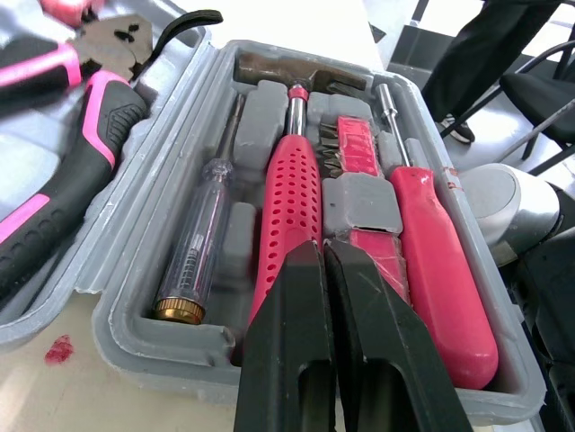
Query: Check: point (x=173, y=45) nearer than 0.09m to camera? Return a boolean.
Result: false
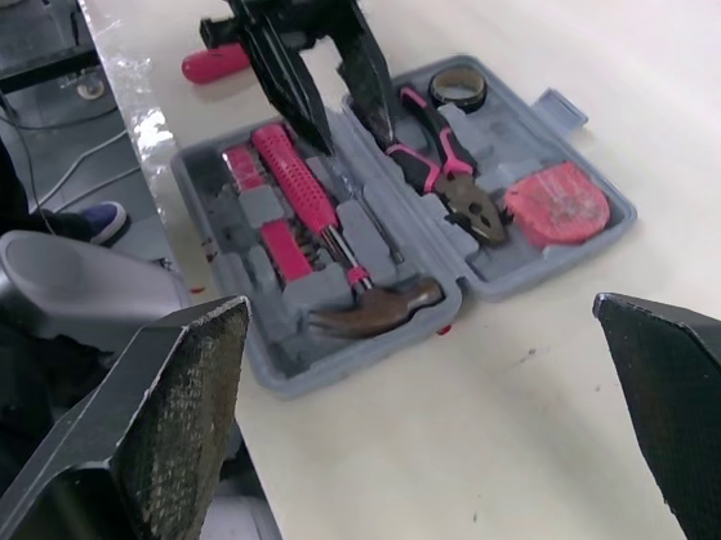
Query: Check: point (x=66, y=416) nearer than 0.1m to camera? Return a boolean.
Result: true
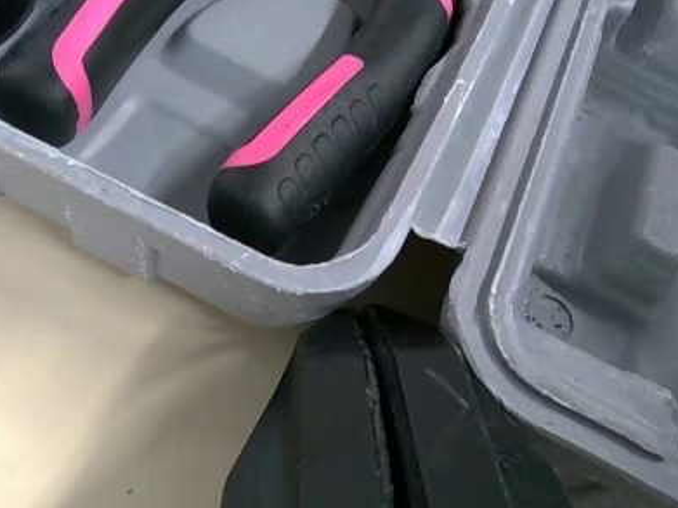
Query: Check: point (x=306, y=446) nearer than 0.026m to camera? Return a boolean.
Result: false
